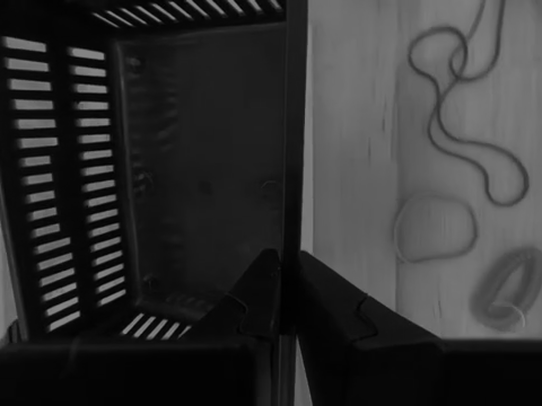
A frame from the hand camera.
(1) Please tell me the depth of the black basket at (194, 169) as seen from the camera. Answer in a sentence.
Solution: It's 0.162 m away.
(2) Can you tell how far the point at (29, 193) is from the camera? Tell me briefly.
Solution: 0.130 m or so.
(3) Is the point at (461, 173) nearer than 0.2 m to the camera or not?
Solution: No
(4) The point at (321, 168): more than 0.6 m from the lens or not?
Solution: No
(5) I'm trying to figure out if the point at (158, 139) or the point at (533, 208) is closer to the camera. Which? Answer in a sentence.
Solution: The point at (158, 139) is nearer the lens.
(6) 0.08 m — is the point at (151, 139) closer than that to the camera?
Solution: No
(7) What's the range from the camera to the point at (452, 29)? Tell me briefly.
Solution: Depth: 0.268 m.
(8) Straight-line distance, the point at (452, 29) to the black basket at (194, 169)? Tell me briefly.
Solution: Just about 0.224 m.
